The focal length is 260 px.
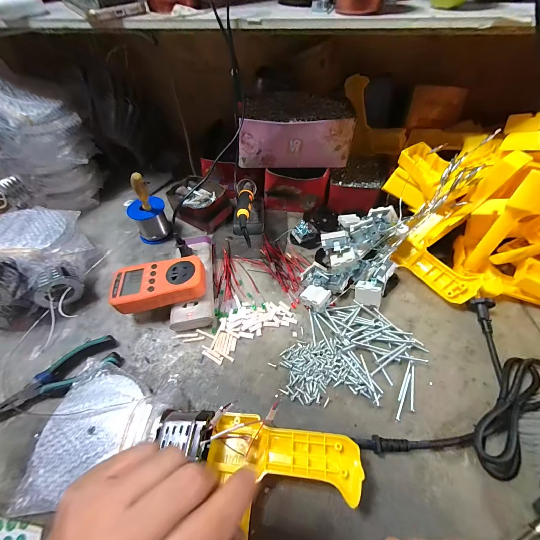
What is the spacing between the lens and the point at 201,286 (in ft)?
1.199

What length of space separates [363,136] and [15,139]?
2.083ft

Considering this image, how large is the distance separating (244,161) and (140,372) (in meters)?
0.387

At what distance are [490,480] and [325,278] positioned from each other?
0.277m

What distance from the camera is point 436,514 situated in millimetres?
248

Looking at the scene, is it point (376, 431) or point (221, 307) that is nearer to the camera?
point (376, 431)

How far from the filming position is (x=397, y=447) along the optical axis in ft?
0.883

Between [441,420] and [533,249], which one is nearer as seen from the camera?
[441,420]

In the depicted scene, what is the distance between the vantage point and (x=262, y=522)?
248 mm

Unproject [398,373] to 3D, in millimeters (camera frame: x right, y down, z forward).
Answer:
(165, 132, 331)

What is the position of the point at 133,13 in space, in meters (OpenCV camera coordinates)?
(-0.181, -0.340, 0.341)

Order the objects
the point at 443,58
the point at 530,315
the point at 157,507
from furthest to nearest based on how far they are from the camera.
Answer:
the point at 443,58 > the point at 530,315 > the point at 157,507

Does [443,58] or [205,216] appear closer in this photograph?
[205,216]

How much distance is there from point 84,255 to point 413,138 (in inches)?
25.29

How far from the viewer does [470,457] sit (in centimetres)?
27.6

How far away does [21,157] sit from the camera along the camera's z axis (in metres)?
0.458

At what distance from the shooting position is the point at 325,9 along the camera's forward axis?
32.4 centimetres

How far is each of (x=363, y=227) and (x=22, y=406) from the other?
0.497 m

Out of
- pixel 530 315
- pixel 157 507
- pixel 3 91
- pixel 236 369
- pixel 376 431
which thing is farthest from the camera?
pixel 3 91

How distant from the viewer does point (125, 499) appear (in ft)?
0.405

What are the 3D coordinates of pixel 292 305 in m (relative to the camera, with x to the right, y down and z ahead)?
(0.034, 0.056, 0.399)

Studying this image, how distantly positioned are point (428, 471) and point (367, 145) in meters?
0.558

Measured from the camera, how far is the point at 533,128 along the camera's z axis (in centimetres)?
38.1
